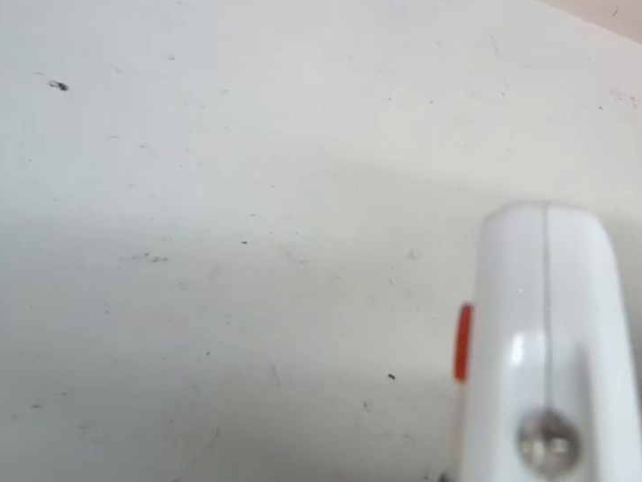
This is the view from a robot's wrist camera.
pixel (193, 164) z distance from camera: 28 cm
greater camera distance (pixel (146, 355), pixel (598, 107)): pixel (598, 107)
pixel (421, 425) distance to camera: 24 cm
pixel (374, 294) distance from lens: 27 cm
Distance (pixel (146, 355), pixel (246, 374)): 3 cm
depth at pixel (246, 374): 23 cm
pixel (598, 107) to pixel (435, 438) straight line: 32 cm
